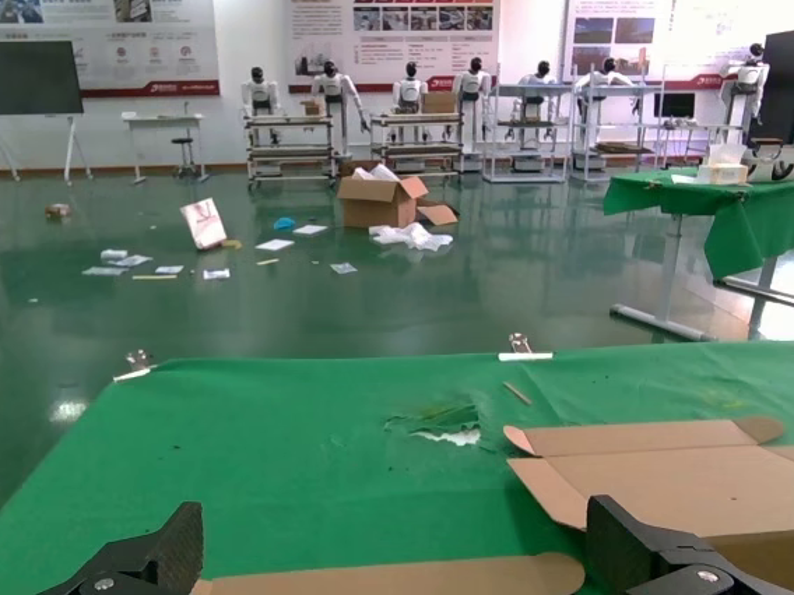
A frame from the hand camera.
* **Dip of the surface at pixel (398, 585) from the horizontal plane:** 8°
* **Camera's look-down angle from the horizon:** 19°
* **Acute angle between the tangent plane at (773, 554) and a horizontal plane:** 82°
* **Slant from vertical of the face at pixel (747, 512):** 72°
